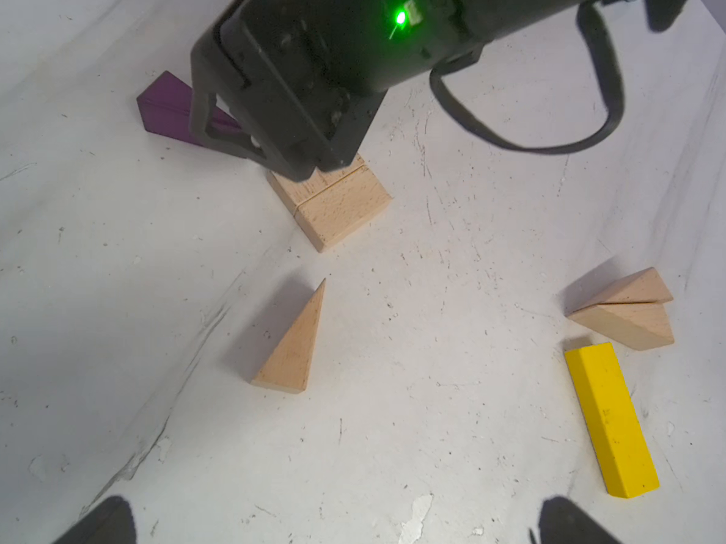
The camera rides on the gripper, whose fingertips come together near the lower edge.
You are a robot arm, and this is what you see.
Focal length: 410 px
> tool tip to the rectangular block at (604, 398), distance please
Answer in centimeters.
Roughly 24.7 cm.
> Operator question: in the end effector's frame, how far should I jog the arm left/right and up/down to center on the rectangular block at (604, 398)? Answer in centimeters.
Right: 17.3 cm and down: 9.5 cm.
